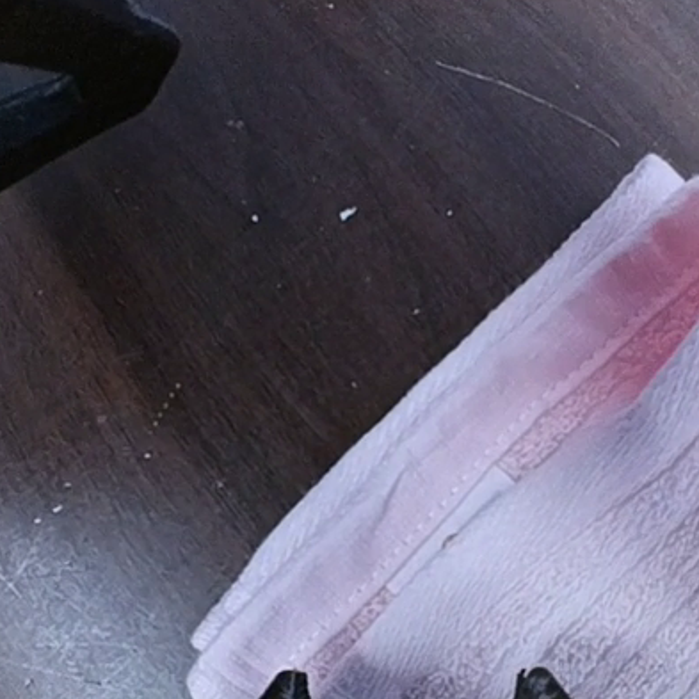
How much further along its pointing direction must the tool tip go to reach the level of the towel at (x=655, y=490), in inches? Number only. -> 0.7
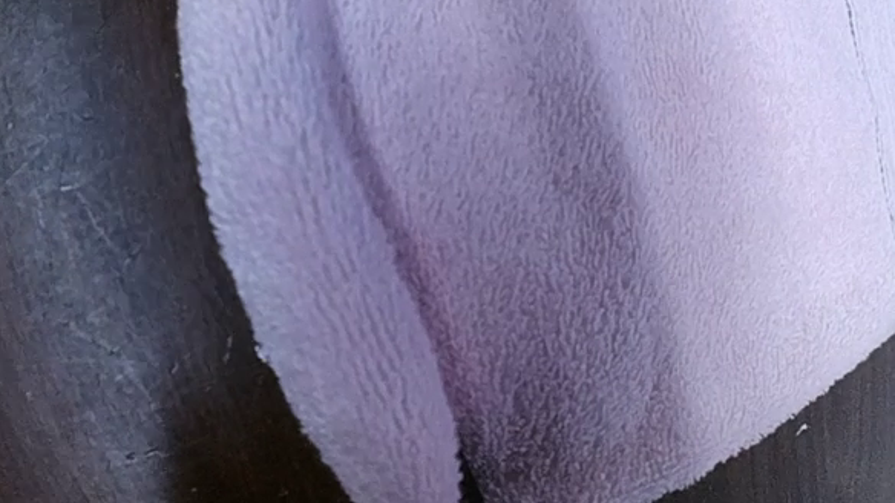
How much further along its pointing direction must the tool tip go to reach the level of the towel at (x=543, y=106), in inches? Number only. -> 1.6
